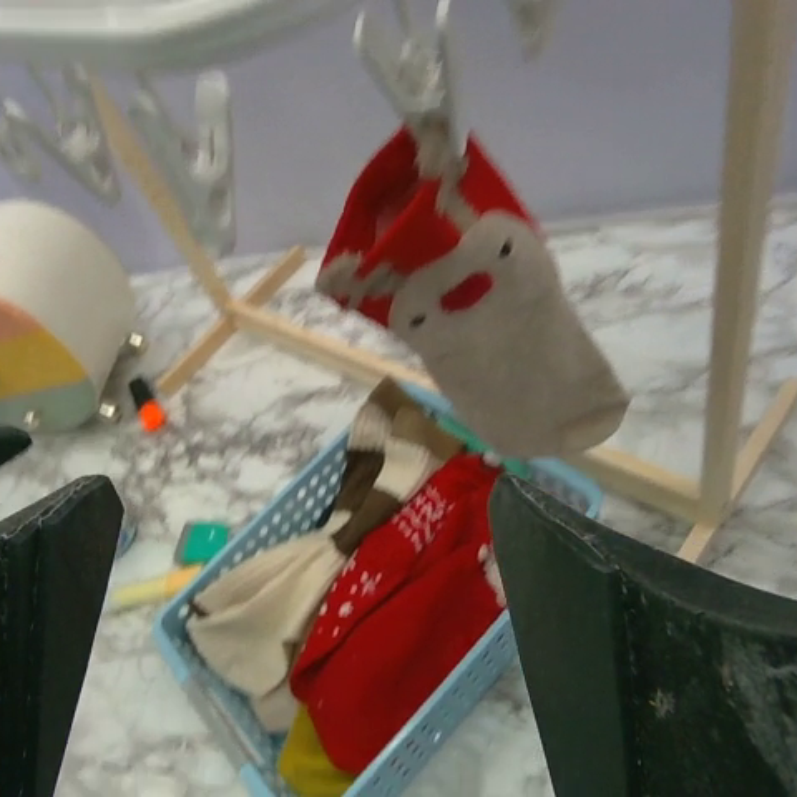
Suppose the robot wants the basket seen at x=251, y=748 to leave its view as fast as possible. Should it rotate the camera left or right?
right
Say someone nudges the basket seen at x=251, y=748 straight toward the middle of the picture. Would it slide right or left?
right
